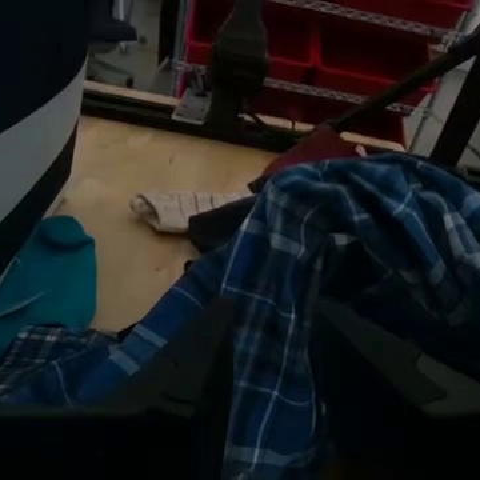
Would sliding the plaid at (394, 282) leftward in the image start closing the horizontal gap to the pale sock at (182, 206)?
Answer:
yes
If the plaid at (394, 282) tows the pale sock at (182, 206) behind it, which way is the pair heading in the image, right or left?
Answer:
right
